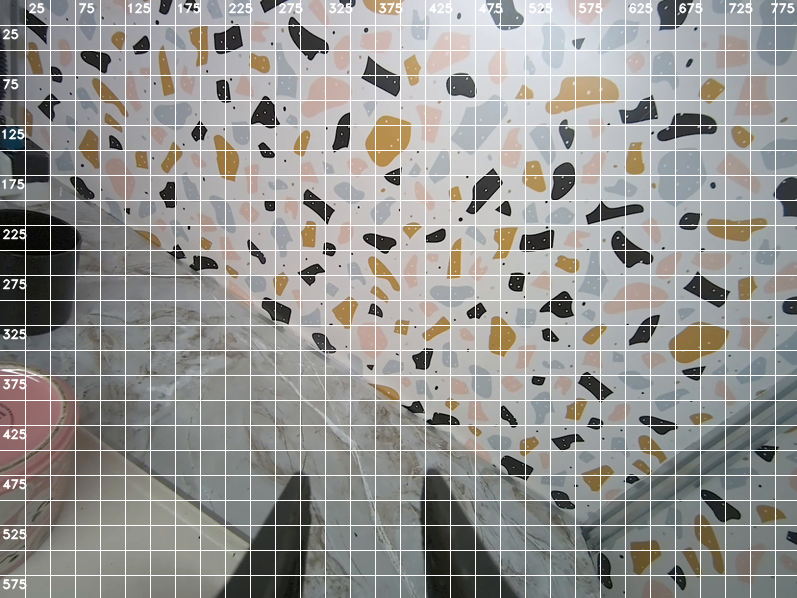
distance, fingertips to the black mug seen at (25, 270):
16 inches
